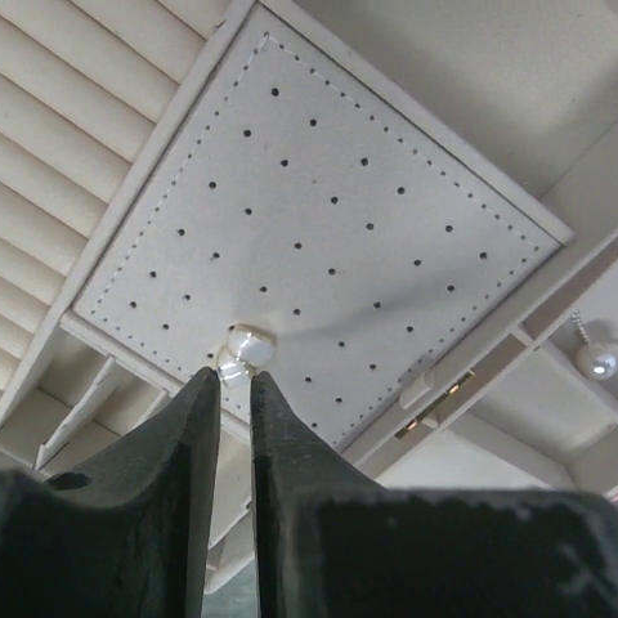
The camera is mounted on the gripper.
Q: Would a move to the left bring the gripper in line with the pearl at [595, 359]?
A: no
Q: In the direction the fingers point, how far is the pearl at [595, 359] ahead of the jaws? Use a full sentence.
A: The pearl at [595, 359] lies ahead of the gripper tips, along the gripper axis, by 4.2 centimetres.
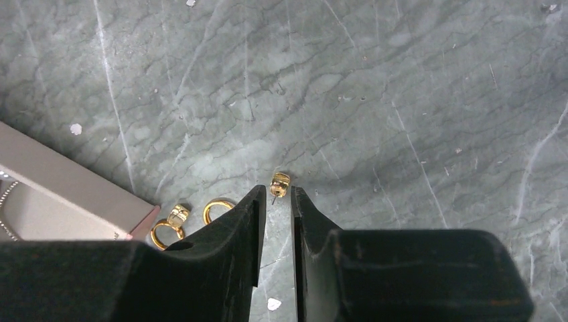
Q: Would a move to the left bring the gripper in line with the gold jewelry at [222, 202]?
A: yes
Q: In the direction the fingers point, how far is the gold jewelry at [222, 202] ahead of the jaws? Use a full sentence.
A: The gold jewelry at [222, 202] lies ahead of the gripper tips, along the gripper axis, by 0.7 centimetres.
